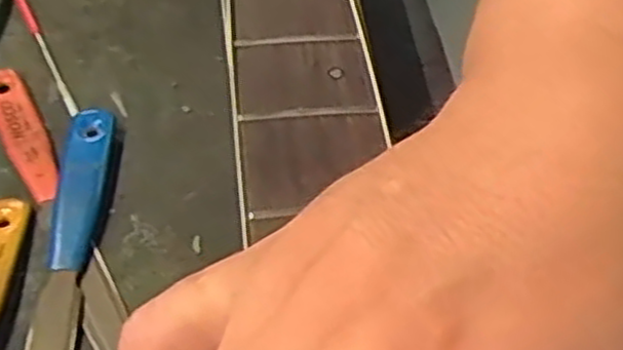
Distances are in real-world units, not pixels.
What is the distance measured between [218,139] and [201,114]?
0.02 meters

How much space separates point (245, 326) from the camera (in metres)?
0.17

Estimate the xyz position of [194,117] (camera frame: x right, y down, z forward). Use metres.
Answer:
(-0.052, -0.026, 0.348)

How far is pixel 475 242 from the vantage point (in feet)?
0.48

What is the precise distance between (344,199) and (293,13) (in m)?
0.13

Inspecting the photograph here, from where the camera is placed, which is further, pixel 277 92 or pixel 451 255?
pixel 277 92

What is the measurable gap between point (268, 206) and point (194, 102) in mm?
145

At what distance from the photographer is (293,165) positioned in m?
0.23

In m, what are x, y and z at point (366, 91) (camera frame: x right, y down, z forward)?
(0.018, -0.027, 0.255)

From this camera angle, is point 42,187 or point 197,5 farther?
point 197,5

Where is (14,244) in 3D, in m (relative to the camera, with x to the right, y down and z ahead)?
(-0.109, 0.026, 0.289)

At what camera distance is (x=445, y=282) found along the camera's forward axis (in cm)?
14.3

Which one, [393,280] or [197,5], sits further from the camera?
[197,5]

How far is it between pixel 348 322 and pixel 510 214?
3.7 cm

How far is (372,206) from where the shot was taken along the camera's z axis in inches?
6.68

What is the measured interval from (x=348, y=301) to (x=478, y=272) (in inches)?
1.03

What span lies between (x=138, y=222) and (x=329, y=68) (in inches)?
3.96

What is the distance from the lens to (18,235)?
295 mm

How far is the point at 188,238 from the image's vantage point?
301 mm

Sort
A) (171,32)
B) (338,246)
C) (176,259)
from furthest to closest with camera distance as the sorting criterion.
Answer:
1. (171,32)
2. (176,259)
3. (338,246)

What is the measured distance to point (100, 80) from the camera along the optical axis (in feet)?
1.20

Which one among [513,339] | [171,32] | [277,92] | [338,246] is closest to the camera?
[513,339]

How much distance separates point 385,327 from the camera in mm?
143
